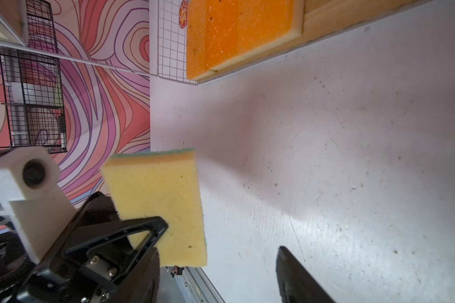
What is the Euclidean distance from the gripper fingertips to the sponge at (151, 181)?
6.9cm

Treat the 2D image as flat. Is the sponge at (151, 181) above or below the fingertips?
above

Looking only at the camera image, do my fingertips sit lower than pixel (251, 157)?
yes

